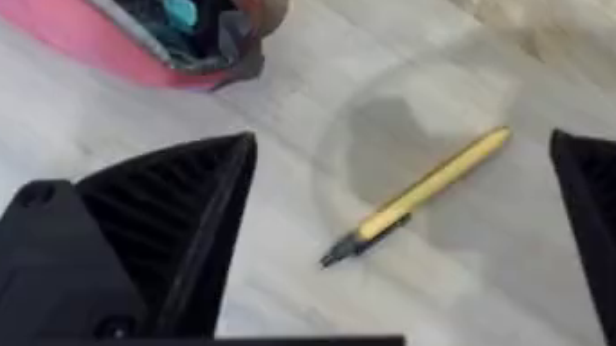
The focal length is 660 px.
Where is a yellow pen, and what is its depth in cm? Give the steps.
Position in the image: (389, 218)
Opposite edges: (323, 266), (509, 129)
Size in pixels = √((509 - 323)² + (266 - 129)²) = 231 px
Real size ≈ 15.0 cm
Depth = focal length × real size / size in pixels = 660 × 15.0 / 231 = 42.9 cm
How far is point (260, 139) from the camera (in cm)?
43.2
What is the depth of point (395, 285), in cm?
43.5
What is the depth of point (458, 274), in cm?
43.2
